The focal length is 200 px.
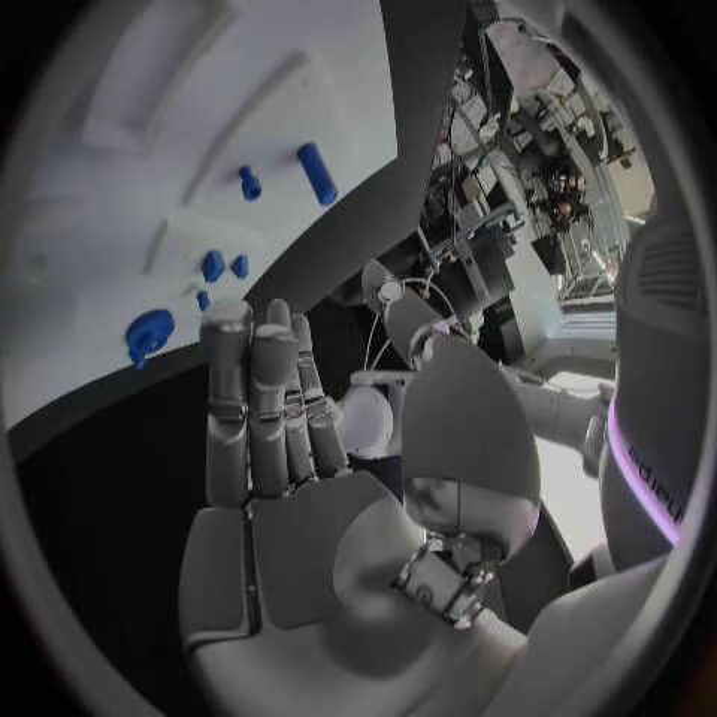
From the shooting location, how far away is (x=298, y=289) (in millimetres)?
456

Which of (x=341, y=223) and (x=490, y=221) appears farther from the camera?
(x=490, y=221)

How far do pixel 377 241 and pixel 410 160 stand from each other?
0.259 metres

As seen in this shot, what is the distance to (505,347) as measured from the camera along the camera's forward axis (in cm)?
284.3

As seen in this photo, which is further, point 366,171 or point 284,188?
point 366,171

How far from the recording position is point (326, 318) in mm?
2132

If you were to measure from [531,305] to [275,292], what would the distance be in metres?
3.965

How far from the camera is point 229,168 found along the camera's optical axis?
0.314 ft

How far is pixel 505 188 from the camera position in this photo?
32.29 inches

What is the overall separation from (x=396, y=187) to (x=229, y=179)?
255 mm

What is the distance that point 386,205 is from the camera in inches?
12.40

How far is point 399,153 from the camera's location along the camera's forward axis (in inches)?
7.57

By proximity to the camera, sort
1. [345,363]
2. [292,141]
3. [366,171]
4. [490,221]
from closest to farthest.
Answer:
1. [292,141]
2. [366,171]
3. [490,221]
4. [345,363]

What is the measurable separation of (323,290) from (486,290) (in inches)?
37.93

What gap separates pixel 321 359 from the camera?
1723 mm

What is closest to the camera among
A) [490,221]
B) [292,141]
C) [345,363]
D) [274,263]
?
[292,141]

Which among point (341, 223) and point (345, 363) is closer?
point (341, 223)

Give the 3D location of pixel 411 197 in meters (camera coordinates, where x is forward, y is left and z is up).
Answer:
(0.332, -0.113, 0.249)

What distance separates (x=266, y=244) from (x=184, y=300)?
116mm

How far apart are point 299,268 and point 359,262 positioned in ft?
0.828

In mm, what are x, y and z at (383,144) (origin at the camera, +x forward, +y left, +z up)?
(165, -32, 182)

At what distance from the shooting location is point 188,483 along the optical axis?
486 millimetres

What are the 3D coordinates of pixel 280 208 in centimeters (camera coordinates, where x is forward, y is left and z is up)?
(17.3, 7.4, 12.2)
